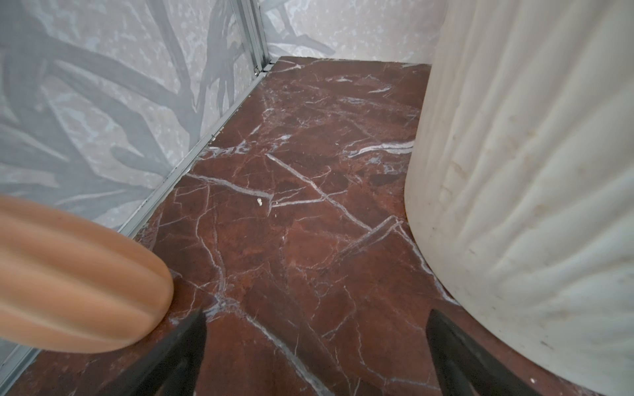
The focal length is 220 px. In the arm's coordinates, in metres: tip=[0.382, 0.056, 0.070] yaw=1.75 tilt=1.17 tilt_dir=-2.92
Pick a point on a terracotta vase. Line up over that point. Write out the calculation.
Terracotta vase: pixel (87, 287)
Spot straight below the gripper: (322, 349)
Error right in the picture ≈ -0.108 m
Error up in the picture ≈ 0.016 m
Picture right, in the arm's axes = (cos(yaw), sin(yaw)) = (cos(1.75), sin(1.75)) = (-0.178, 0.984)
Picture up, in the arm's axes = (-sin(yaw), cos(yaw)) = (-0.984, -0.178)
Move = error right × picture right + error up × picture up = -0.108 × (-0.178, 0.984) + 0.016 × (-0.984, -0.178) = (0.003, -0.109) m
Goal = tip + move = (0.382, 0.056) + (0.003, -0.109) = (0.385, -0.053) m
Distance to move = √(0.003² + (-0.109)²) = 0.109 m
Lined up already (within 0.02 m)? 0.109 ≥ 0.02, so no
